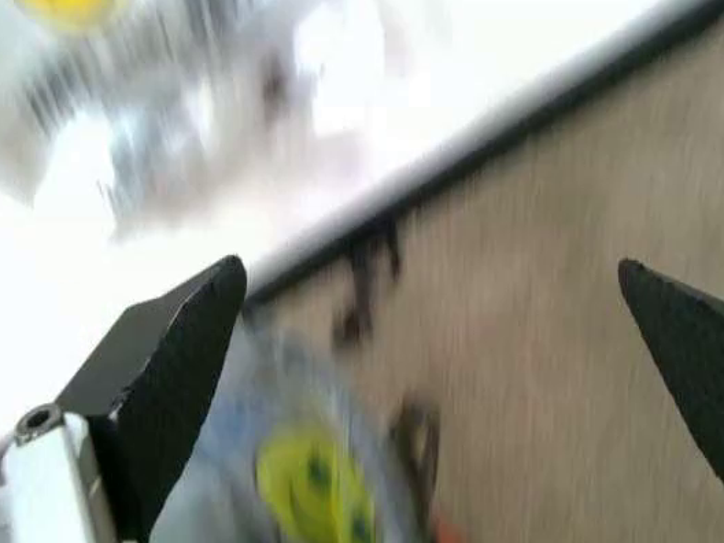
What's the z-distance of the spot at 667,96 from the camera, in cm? approx. 44.8 centimeters
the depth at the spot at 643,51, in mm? approx. 450 millimeters
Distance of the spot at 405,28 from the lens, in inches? approx. 15.2 inches
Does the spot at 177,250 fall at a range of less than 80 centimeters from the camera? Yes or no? yes
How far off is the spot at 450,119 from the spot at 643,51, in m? approx. 0.211 meters
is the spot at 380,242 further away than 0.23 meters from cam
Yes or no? yes
